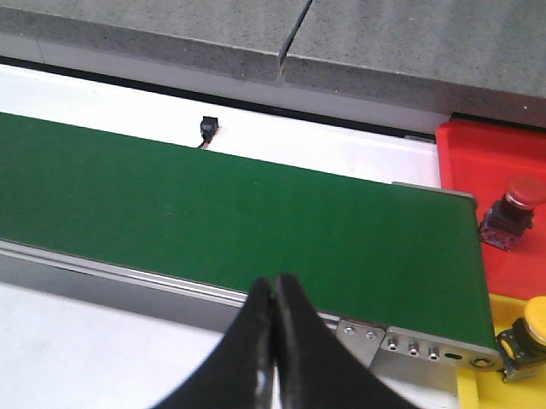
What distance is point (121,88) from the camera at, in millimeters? 598 millimeters
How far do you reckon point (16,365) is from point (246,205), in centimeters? 22.2 centimeters
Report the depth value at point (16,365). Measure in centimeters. 33.3 centimeters
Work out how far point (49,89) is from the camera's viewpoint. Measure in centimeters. 58.9 centimeters
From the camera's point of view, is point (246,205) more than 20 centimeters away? yes
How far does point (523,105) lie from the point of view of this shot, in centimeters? 47.2 centimeters
